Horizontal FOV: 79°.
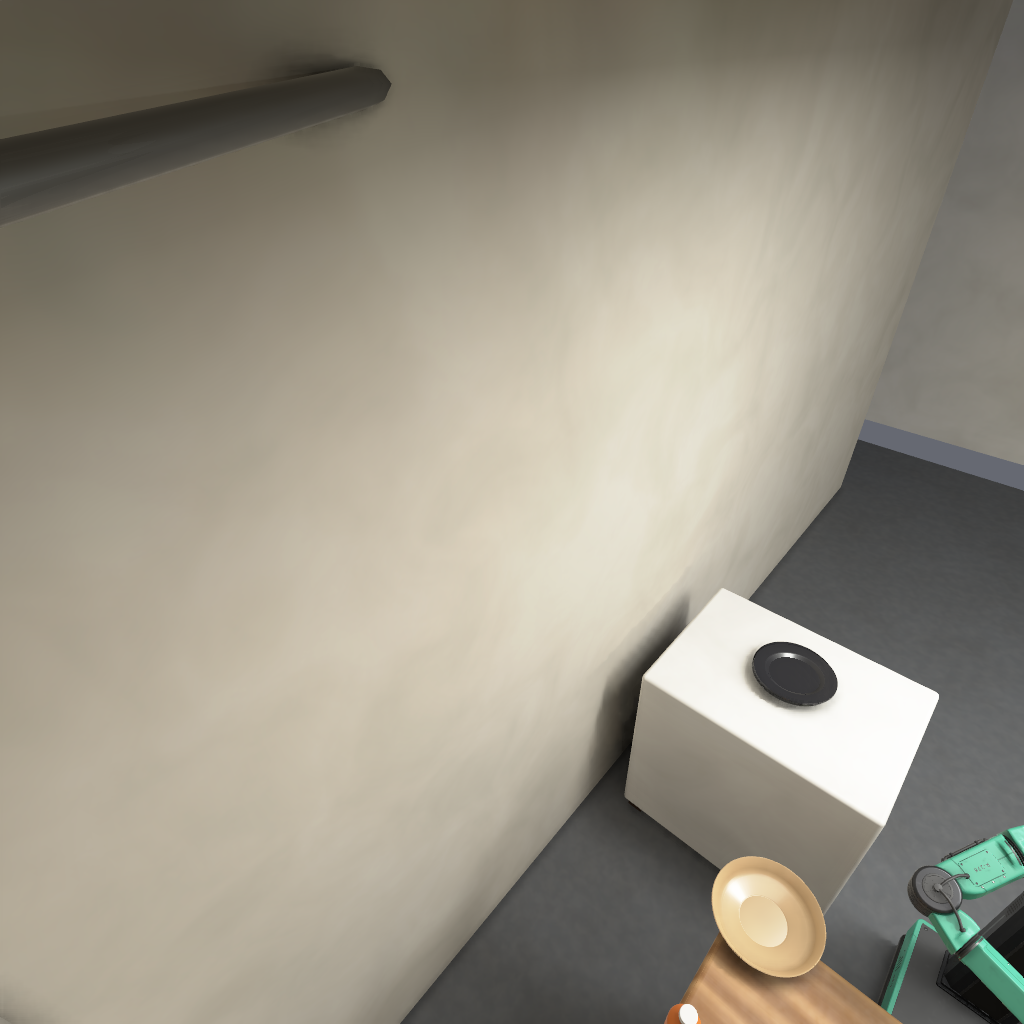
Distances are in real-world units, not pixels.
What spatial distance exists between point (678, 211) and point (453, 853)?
1.836 m

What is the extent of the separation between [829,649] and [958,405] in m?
3.579

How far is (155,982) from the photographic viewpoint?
3.615 ft

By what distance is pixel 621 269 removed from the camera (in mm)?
1321

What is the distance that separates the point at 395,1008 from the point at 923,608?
127.28 inches

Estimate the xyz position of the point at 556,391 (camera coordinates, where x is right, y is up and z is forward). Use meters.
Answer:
(0.094, 0.255, 1.317)

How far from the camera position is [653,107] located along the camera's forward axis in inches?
46.81

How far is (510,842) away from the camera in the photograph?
2187 mm

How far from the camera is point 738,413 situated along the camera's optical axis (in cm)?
222.0

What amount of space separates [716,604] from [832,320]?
1.329 m

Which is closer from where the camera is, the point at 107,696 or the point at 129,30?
the point at 129,30

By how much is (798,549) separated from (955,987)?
239.8 cm

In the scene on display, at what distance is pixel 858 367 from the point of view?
3.364 metres

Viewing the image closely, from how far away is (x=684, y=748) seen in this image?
7.085 feet

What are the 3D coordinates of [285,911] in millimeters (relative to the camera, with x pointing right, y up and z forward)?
(-479, -845, 1317)

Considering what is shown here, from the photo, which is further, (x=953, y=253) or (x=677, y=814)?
(x=953, y=253)

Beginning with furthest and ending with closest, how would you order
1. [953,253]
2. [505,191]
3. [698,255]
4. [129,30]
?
[953,253] > [698,255] > [505,191] > [129,30]

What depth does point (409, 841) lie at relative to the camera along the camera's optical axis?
1.614m

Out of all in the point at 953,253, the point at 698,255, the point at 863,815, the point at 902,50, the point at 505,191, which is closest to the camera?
the point at 505,191

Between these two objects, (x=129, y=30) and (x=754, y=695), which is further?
(x=754, y=695)

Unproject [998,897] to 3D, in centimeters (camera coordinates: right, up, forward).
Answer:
(181.1, -143.5, 232.0)

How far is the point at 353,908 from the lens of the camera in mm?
1531

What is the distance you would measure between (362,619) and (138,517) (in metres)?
0.462
